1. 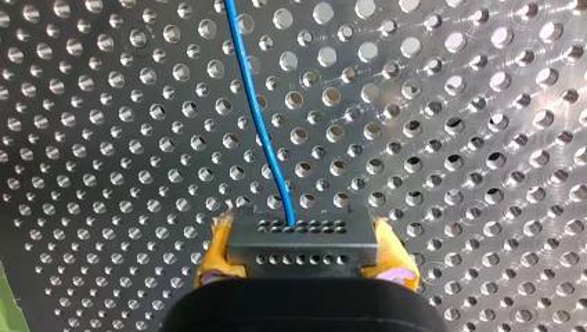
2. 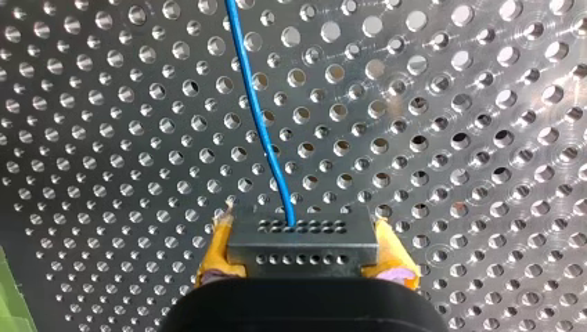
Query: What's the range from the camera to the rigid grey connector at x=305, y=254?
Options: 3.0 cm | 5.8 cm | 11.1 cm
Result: 11.1 cm
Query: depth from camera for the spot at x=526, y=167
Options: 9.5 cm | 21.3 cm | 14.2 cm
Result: 21.3 cm
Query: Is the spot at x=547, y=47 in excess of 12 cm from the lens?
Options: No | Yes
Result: Yes
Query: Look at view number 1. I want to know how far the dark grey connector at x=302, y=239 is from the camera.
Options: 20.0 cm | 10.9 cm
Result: 10.9 cm
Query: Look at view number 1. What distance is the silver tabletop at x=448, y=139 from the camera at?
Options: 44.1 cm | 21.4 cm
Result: 21.4 cm
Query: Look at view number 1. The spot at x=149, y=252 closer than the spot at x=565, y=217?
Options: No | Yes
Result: No
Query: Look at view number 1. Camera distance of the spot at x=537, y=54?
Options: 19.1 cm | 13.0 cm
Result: 19.1 cm
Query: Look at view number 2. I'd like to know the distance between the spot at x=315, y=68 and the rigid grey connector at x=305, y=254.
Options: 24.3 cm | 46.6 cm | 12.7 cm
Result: 12.7 cm
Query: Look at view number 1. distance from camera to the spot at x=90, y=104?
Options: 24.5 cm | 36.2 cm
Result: 24.5 cm
